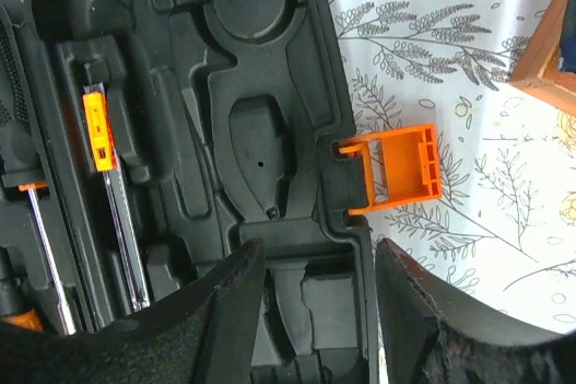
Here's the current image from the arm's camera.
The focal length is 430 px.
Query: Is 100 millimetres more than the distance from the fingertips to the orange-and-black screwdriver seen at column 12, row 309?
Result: Nope.
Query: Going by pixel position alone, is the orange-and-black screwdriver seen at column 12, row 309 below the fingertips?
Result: Yep.
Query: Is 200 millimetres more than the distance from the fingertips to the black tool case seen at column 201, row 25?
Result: Yep.
